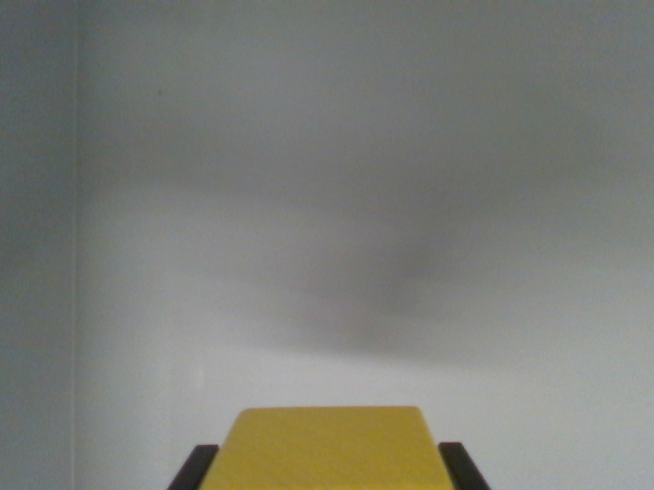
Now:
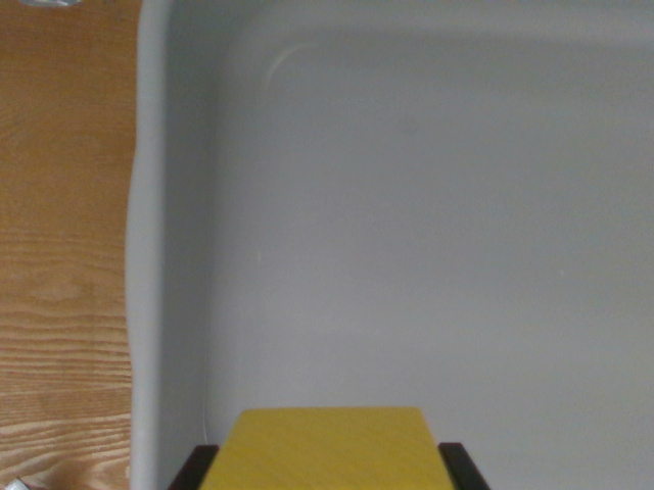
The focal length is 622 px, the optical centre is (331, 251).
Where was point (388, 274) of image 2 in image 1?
[487, 411]
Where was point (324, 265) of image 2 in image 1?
[344, 393]
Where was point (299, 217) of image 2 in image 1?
[290, 288]
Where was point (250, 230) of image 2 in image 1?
[181, 315]
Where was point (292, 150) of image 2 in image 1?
[273, 139]
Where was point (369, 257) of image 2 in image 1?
[444, 375]
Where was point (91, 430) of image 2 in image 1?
out of view
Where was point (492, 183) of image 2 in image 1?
out of view
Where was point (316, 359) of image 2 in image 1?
out of view
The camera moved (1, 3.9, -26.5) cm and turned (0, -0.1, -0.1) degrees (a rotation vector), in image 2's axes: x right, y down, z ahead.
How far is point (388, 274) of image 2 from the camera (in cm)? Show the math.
Same point in image 1: (487, 411)
Lens distortion: small
Corrected for the turn = (487, 411) rotated by (0, 0.1, 0.1) degrees = (488, 411)
Shift in y = 411 − 274 = 137 px
Pixels from centre = 411 − 251 = 160 px
Depth = (focal length × move down − pixels from centre × move ahead) ÷ shift = (622 × 3.9 − 160 × (-26.5)) ÷ 137 = (2425.8 − (-4240)) ÷ 137 = 6665.8 ÷ 137 = 48.7 cm
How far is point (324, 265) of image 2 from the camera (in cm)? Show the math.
Same point in image 1: (344, 393)
Lens distortion: small
Corrected for the turn = (344, 393) rotated by (0, 0.1, 0.1) degrees = (345, 393)
Shift in y = 393 − 265 = 128 px
Pixels from centre = 393 − 251 = 142 px
Depth = (focal length × move down − pixels from centre × move ahead) ÷ shift = (622 × 3.9 − 142 × (-26.5)) ÷ 128 = (2425.8 − (-3763)) ÷ 128 = 6188.8 ÷ 128 = 48.4 cm
